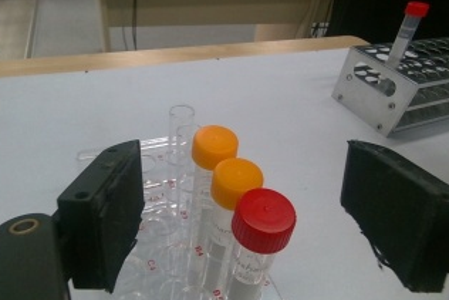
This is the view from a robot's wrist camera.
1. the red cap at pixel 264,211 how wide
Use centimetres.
2.0
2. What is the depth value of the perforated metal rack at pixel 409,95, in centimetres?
33.6
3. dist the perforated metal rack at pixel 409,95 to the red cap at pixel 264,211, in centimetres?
31.8
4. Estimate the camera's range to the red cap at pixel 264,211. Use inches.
4.1
